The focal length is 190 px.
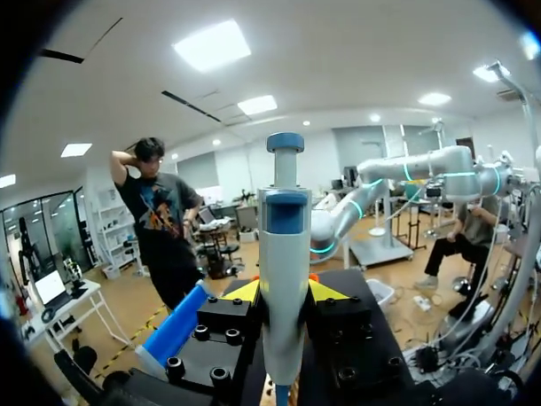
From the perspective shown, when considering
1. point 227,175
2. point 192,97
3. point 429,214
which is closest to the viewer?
point 192,97

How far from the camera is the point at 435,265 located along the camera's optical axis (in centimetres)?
123.1

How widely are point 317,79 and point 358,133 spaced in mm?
3394

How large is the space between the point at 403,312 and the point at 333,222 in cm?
145.8

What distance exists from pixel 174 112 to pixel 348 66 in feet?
8.533

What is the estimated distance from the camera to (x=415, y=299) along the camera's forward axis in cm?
120.0

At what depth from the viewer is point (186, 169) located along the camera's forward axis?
5994 millimetres

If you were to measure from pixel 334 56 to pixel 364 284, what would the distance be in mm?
2332

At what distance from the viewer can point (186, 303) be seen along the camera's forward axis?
384 millimetres

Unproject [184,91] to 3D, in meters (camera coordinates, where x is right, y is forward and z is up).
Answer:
(-1.135, 1.943, 1.444)

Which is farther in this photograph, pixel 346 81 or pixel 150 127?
pixel 150 127

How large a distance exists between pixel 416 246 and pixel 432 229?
1004 mm

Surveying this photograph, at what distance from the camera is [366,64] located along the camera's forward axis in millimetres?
1724

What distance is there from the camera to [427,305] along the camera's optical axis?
1.057 metres

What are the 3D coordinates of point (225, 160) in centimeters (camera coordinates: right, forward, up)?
(-141.5, 573.1, 132.9)

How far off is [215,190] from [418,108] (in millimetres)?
6325

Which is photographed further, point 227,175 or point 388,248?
point 227,175

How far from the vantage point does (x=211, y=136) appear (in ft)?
13.509

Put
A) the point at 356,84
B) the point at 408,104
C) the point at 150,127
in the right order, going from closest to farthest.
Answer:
the point at 356,84 → the point at 150,127 → the point at 408,104

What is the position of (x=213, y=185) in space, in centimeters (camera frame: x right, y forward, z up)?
(-185.4, 590.8, 56.7)

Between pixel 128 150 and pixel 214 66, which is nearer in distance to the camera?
pixel 214 66

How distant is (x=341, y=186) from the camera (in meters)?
5.098

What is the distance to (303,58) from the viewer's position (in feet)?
5.602
